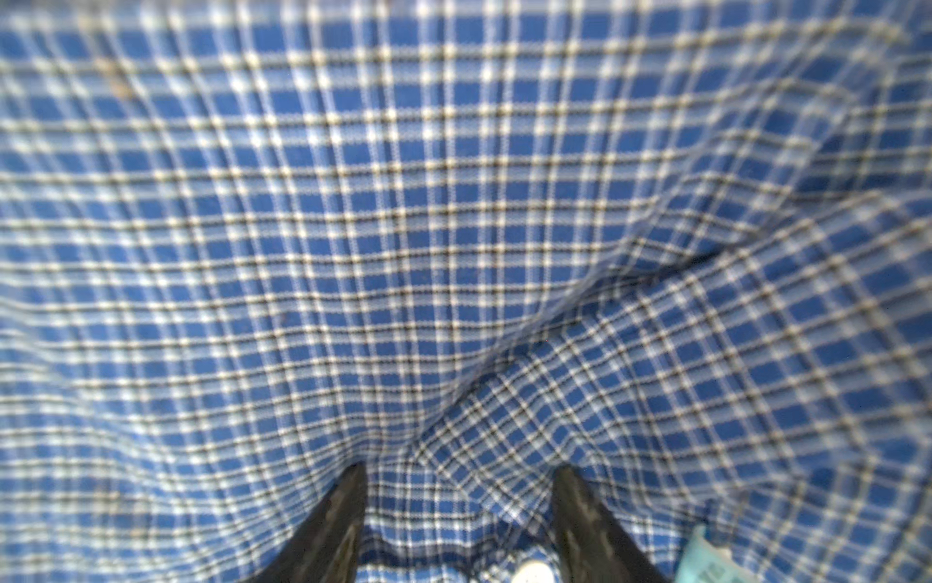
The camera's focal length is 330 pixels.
[request] Is the gripper pointing at the shirt at [467, 246] tightly enough, meaning within 3 centimetres? Reply YES or NO.
[reply] NO
